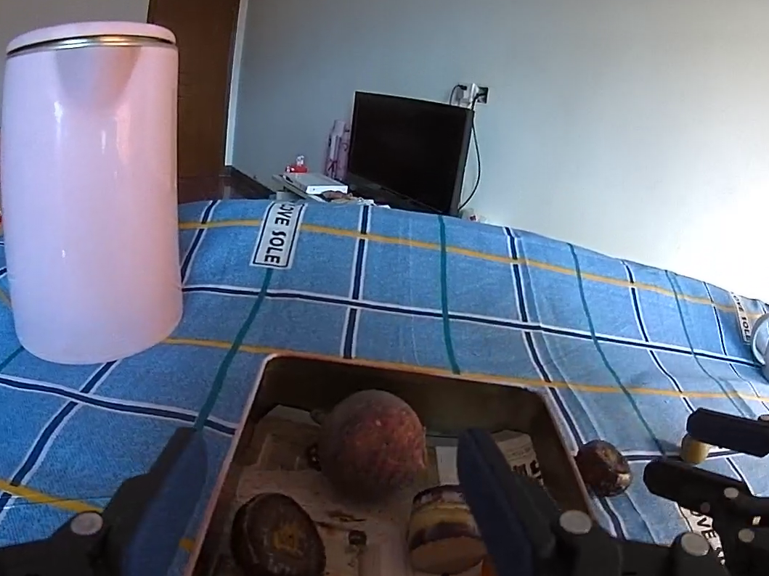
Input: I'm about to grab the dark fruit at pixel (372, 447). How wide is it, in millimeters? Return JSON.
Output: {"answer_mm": 49}
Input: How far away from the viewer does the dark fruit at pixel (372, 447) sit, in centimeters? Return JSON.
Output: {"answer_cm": 18.1}
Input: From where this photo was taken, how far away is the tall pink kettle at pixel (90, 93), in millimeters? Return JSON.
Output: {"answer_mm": 195}
